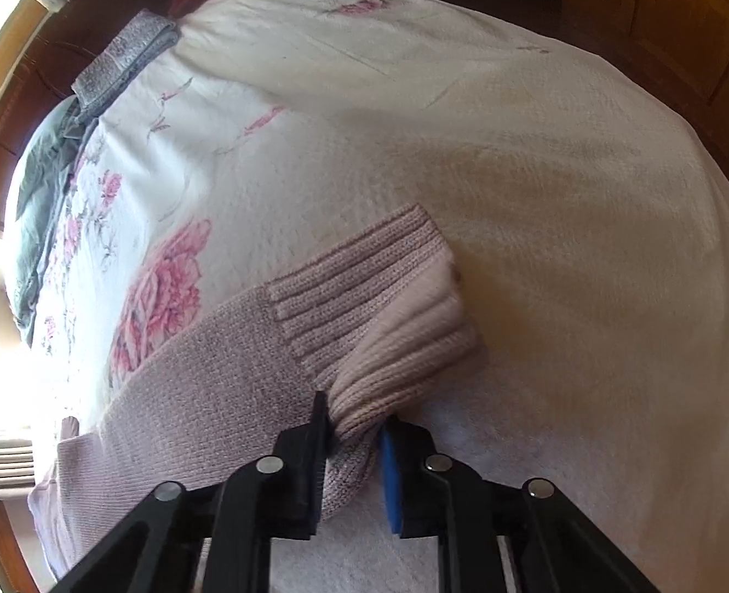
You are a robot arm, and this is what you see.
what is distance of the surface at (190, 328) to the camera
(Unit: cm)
13.3 centimeters
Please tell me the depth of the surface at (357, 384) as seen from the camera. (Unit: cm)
10.2 centimeters
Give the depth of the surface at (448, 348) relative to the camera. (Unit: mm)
105 millimeters
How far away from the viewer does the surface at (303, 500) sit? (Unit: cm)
6.5 centimeters
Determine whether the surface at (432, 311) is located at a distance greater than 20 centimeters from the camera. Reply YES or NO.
NO
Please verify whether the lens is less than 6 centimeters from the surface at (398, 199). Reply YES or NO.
NO
